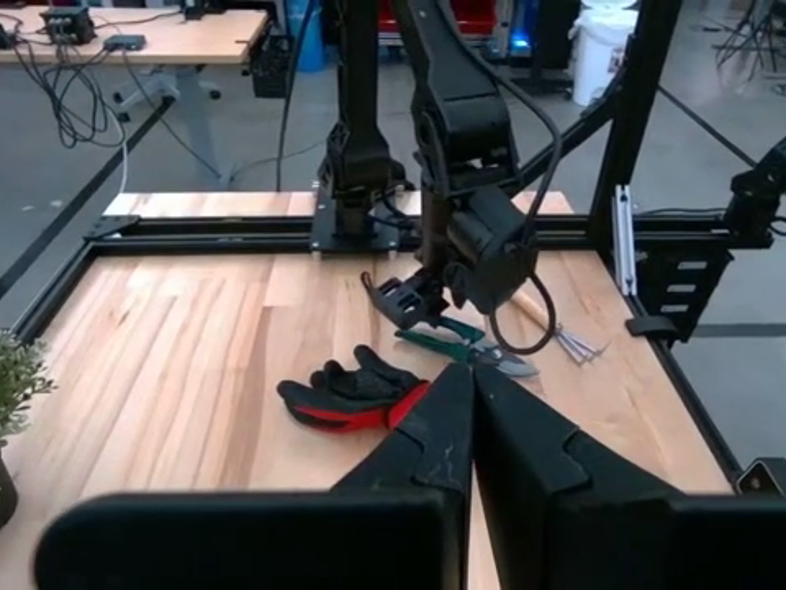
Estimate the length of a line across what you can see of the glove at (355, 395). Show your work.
True size ≈ 11.4 cm
Edge pixels: (300, 421), (406, 372)
Apparent size = √((406 − 300)² + (421 − 372)²) = 117 px
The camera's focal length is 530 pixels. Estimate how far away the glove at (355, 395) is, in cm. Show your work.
Depth = focal length × true size / apparent size = 530 × 11.4 / 117 = 51.6 cm
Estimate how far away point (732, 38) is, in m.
4.962
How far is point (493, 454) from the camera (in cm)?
8.1
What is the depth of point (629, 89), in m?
0.657
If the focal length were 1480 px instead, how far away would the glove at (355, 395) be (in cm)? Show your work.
Depth = focal length × true size / apparent size = 1480 × 11.4 / 117 = 144.2 cm
